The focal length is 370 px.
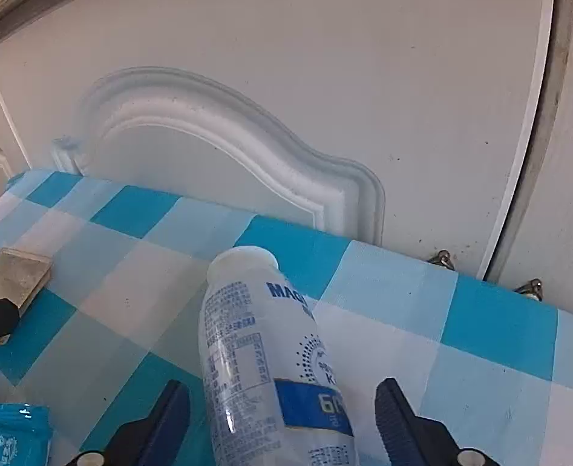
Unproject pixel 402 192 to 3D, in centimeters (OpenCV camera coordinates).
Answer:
(5.5, -2.0, 17.2)

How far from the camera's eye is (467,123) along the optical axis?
134 millimetres

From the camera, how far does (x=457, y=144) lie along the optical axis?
143 mm

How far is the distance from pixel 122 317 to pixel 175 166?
105 mm

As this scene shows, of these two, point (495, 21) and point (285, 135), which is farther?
point (285, 135)

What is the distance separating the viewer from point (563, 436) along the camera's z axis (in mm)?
102

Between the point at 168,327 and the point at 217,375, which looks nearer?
the point at 217,375

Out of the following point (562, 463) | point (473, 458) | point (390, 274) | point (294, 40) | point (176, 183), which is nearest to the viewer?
point (473, 458)

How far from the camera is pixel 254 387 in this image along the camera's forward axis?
93mm

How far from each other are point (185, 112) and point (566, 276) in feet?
0.724

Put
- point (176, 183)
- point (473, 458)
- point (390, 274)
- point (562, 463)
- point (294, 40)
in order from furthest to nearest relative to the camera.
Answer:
point (176, 183) → point (390, 274) → point (294, 40) → point (562, 463) → point (473, 458)

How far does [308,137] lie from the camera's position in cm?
17.5

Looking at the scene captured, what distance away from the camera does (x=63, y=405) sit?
0.132 meters

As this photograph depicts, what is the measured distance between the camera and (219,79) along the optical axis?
175 millimetres

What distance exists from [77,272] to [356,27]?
19.4 cm

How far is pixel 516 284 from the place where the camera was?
0.548ft

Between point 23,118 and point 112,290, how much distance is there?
0.228 meters

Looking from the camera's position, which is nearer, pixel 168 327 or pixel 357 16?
pixel 357 16

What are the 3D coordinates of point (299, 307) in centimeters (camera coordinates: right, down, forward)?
(0.4, 2.4, 11.7)

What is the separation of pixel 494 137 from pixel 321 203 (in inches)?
3.80

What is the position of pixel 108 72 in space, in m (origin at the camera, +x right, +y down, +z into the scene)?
(-0.109, -0.105, 0.199)

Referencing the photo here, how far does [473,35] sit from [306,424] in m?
0.141

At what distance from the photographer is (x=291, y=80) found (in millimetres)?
159
